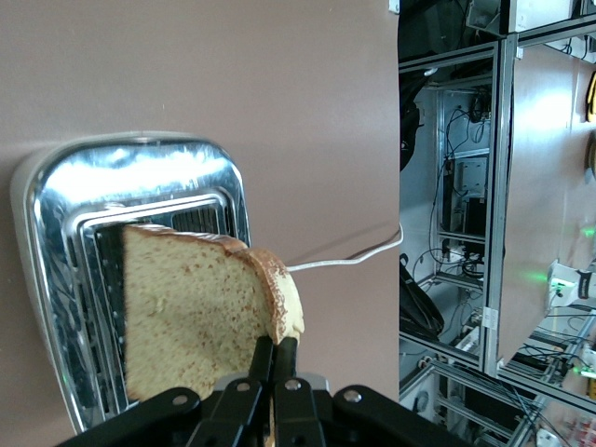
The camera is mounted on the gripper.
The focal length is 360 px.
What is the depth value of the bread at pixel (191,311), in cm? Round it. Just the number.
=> 18
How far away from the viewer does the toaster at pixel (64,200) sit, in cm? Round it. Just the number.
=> 22
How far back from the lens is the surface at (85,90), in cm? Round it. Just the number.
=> 37
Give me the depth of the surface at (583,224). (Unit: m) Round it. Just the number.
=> 2.00
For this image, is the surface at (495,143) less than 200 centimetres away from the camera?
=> yes
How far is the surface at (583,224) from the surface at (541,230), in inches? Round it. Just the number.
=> 30
